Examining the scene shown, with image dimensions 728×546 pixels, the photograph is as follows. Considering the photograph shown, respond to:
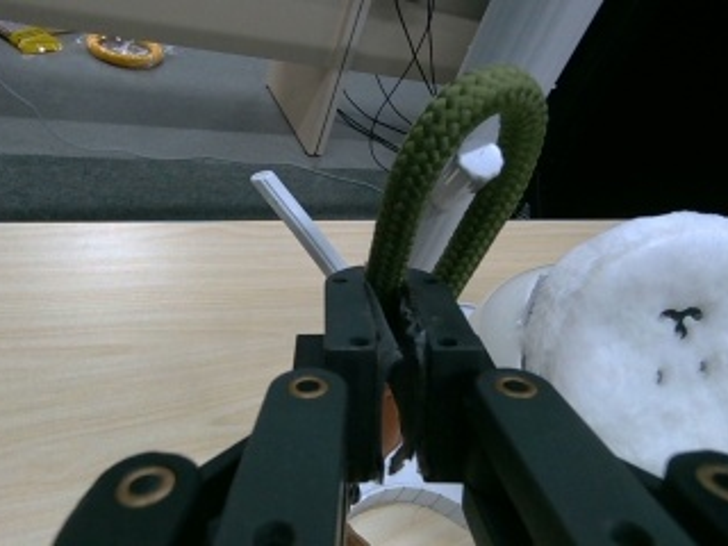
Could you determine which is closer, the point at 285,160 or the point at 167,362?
the point at 167,362

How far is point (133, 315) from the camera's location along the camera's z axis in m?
0.28

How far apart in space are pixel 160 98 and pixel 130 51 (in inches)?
10.88

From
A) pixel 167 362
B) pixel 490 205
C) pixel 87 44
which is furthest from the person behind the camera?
pixel 87 44

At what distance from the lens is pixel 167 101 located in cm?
174.3

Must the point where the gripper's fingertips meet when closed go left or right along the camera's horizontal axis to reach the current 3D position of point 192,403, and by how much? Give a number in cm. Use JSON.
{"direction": "left", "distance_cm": 9.6}

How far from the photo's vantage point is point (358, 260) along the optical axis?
395 millimetres

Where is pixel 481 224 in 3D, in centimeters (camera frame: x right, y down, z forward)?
(2.9, -1.2, 12.3)

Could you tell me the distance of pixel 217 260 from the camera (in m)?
0.34

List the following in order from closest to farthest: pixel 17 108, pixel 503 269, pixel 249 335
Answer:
pixel 249 335 → pixel 503 269 → pixel 17 108

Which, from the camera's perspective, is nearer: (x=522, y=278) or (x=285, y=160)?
(x=522, y=278)

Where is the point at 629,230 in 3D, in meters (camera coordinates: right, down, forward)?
(0.113, -0.018, 0.216)

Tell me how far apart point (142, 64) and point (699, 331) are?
80.65 inches

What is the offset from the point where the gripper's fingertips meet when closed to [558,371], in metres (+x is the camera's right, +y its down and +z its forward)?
(0.078, 0.036, 0.103)

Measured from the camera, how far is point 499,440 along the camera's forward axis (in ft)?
0.21

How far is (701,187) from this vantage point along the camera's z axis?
3.591ft

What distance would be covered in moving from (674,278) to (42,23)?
4.919ft

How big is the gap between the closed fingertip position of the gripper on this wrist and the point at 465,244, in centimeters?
2.9

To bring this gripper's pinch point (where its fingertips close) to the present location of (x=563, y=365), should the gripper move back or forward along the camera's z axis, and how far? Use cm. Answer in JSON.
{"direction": "forward", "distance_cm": 10.2}

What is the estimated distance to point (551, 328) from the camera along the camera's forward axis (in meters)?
0.21

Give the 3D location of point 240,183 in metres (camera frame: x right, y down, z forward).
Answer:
(-0.393, -0.284, 1.538)

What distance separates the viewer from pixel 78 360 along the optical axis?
0.832 feet

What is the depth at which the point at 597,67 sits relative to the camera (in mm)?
1263

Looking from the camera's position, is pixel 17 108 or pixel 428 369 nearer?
pixel 428 369

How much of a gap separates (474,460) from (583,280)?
0.15m
